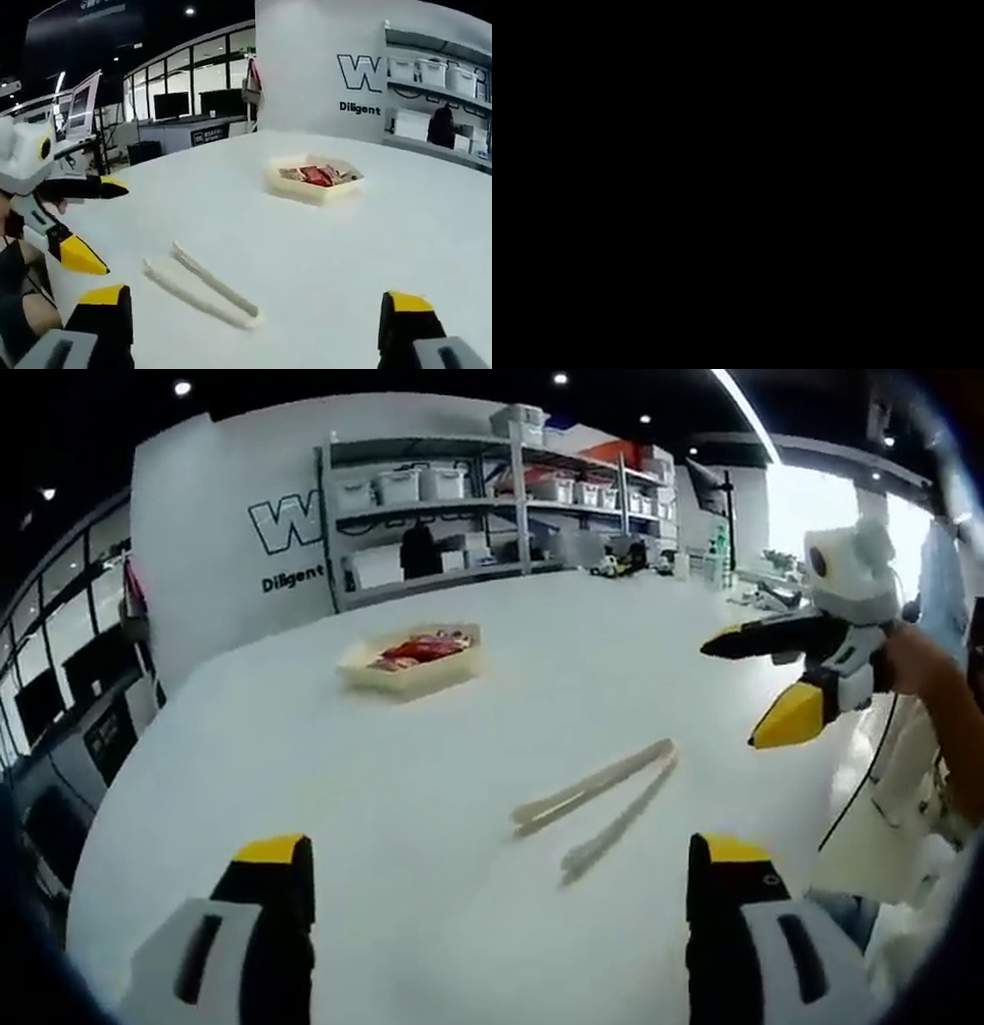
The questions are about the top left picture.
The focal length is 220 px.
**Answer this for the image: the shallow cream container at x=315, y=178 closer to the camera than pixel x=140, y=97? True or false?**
True.

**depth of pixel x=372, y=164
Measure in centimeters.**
59.4 centimeters.

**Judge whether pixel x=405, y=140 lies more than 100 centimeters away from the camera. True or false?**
True.

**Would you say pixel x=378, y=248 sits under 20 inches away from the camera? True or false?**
True.

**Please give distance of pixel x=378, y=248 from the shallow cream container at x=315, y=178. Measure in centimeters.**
19.2 centimeters.

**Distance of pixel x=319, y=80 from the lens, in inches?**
90.6 inches.

